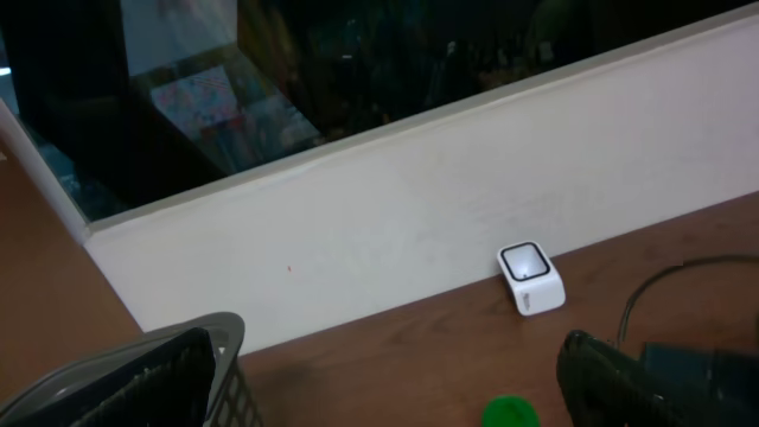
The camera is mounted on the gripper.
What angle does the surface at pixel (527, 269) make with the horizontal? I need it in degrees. 16
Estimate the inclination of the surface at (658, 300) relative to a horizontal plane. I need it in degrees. 0
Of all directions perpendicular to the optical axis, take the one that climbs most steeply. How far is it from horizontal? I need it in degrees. 67
